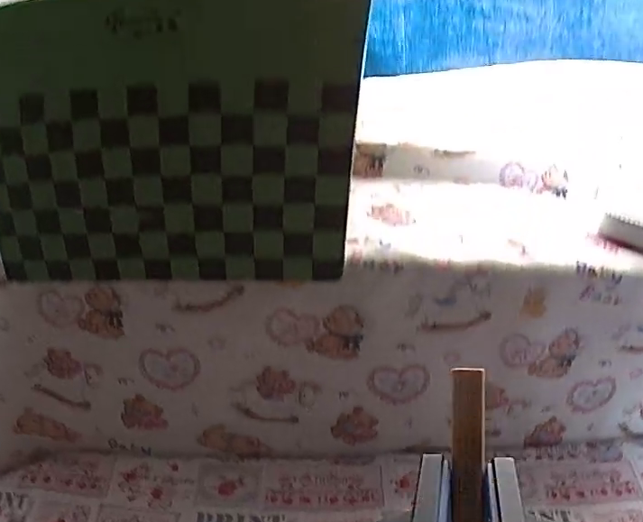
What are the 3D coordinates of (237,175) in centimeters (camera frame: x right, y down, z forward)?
(-3.5, -3.5, 22.7)

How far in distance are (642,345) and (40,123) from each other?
35.3 centimetres

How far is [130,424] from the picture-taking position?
32.2cm

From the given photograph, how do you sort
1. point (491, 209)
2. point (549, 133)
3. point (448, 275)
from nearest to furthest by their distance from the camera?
1. point (448, 275)
2. point (491, 209)
3. point (549, 133)

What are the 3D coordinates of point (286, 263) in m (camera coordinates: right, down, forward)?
(-0.016, 0.001, 0.250)

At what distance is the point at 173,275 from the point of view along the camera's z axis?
0.828ft

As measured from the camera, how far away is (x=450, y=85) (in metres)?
0.351

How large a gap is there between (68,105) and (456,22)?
0.794 feet

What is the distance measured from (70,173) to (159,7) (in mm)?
79

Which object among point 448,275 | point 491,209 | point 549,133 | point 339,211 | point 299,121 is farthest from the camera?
point 549,133

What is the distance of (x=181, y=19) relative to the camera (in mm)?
192

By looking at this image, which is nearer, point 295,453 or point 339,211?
point 339,211

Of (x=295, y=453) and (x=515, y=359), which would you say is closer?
(x=515, y=359)

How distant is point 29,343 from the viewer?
29.0 centimetres

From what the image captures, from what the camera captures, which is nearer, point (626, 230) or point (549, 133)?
point (626, 230)

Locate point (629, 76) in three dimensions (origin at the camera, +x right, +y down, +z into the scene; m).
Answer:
(0.208, -0.139, 0.334)

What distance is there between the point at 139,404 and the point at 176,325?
65 mm

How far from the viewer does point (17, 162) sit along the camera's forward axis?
21.9 cm

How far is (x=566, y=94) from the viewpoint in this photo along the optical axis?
0.348m

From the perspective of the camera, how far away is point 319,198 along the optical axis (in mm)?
233

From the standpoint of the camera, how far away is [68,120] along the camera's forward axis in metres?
0.211

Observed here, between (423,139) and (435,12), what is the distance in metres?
0.087

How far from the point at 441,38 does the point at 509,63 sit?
1.93 inches
